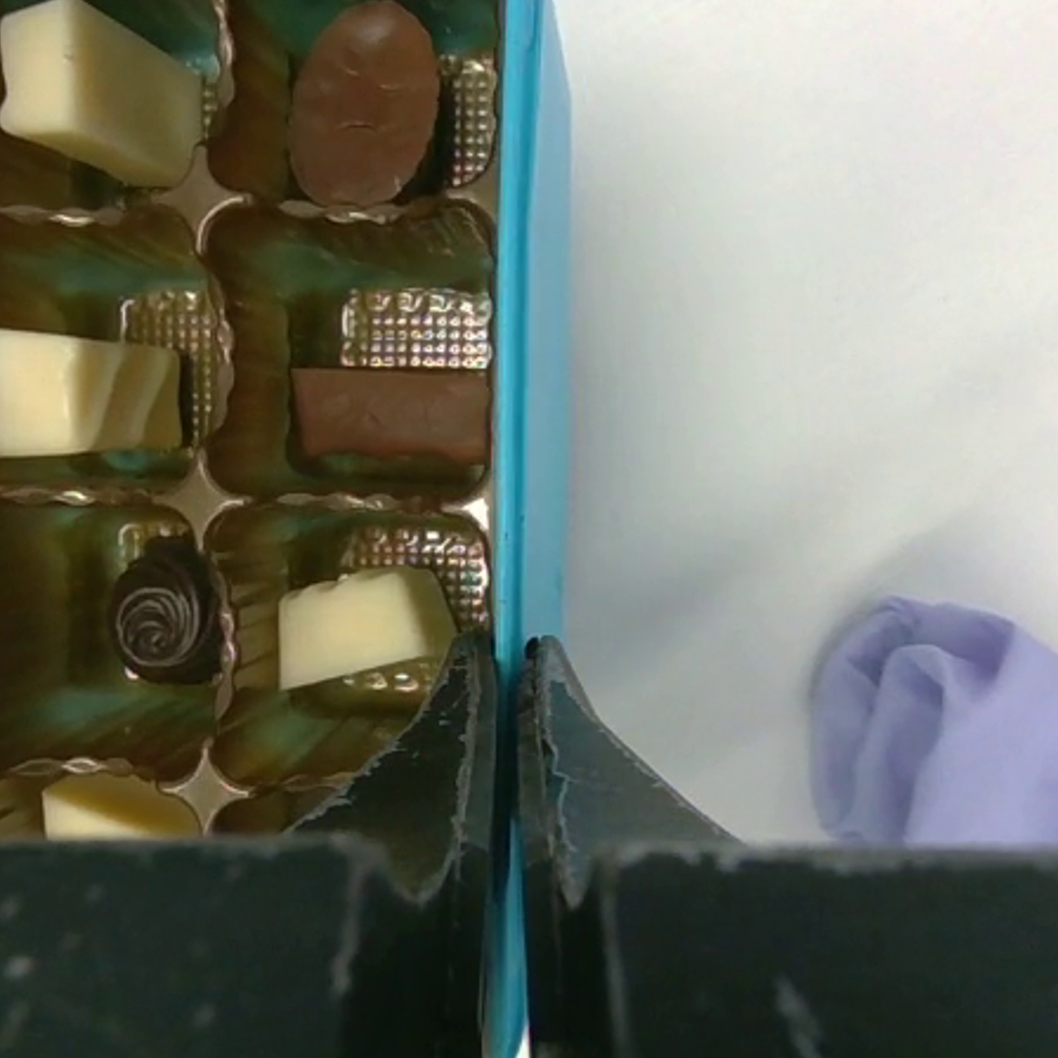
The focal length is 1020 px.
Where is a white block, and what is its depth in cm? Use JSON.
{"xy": [98, 102], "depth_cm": 16.5}
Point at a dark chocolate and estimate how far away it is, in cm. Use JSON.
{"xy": [369, 79], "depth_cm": 17.0}
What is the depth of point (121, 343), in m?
0.191
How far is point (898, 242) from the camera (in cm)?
26.0
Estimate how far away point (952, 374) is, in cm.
26.6
